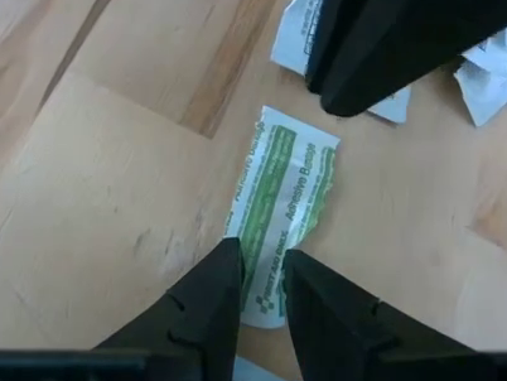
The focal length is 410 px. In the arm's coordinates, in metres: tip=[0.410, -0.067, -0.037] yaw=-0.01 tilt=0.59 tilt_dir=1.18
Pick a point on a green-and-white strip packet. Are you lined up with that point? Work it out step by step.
Green-and-white strip packet: at (284, 197)
Where the gripper would land: (255, 265)
Offset right in the image ≈ 0.009 m
Offset up in the image ≈ 0.018 m
Image right, in the arm's axes = (cos(yaw), sin(yaw)) = (cos(-0.01), sin(-0.01)) = (1.000, -0.010)
Image up, in the arm's axes = (-sin(yaw), cos(yaw)) = (0.010, 1.000)
Move = offset right × image right + offset up × image up = 0.009 × (1.000, -0.010) + 0.018 × (0.010, 1.000) = (0.009, 0.018) m
Goal = tip + move = (0.410, -0.067) + (0.009, 0.018) = (0.419, -0.049) m
Distance to move = √(0.009² + 0.018²) = 0.02012 m
Lined up (within 0.02 m)? 0.02012 ≥ 0.02, so no
